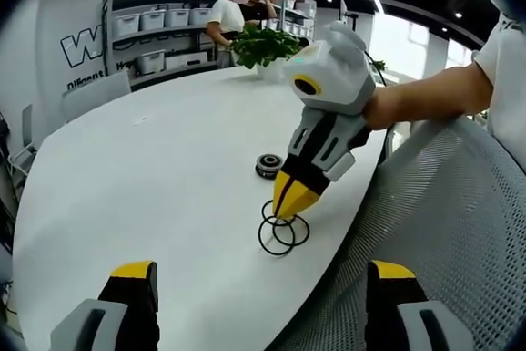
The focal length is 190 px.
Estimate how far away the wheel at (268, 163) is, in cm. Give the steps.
True span ~ 4.1 cm
Endpoints: (261, 177), (273, 154)
Span in the image = sqrt((273 - 261)**2 + (177 - 154)**2) = 26 px
Depth = focal length * true span / span in the image = 190 * 4.1 / 26 = 30.0 cm
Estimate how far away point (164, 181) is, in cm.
27.2
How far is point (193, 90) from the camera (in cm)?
71.4
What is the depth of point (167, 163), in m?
0.309
